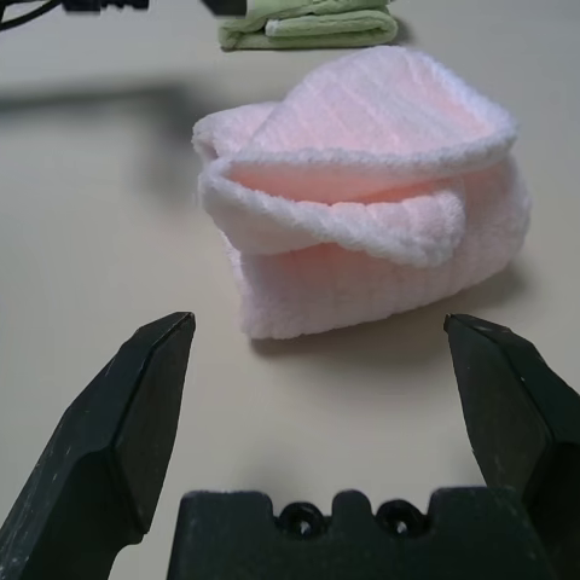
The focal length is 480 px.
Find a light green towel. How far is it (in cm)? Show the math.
Position in the image: (276, 23)
Edges: (221, 25), (395, 22)
Apparent span = √((395 − 221)² + (25 − 22)²) = 174 px
Actual span ≈ 16.5 cm
Depth = focal length × actual span / apparent span = 480 × 16.5 / 174 = 45.5 cm
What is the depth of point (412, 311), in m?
0.212
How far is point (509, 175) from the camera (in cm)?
19.9
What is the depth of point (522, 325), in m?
0.205
